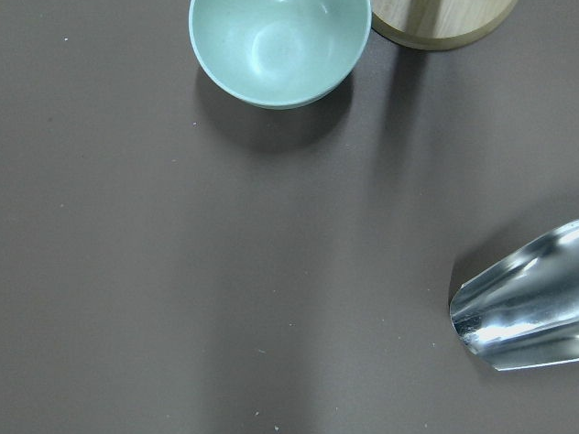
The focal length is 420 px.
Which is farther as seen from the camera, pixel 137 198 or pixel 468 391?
pixel 137 198

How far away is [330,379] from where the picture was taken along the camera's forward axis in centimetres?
33.8

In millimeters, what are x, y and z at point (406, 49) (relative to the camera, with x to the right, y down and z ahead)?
(97, -138, 350)

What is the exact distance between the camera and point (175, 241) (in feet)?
1.170

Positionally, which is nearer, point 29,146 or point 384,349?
point 384,349

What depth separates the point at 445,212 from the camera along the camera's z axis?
0.338 meters

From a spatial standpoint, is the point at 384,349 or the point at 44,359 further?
the point at 44,359

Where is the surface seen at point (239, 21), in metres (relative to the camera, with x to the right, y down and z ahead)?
(-0.041, -0.160, 0.345)

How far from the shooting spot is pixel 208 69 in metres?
0.306

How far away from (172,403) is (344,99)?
0.944 ft

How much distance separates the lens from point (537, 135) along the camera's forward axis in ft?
1.103

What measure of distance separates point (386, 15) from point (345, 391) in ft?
0.997

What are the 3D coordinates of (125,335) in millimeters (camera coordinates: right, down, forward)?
(-138, 99, 355)

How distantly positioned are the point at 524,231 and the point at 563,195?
4.2 cm

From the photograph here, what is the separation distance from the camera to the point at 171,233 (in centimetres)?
35.7

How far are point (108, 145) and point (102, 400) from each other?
0.709ft

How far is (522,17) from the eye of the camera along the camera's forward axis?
343 mm

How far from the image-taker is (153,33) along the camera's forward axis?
14.62 inches

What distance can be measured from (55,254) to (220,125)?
0.591ft

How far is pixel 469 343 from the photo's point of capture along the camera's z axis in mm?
322

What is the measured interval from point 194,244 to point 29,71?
219 millimetres
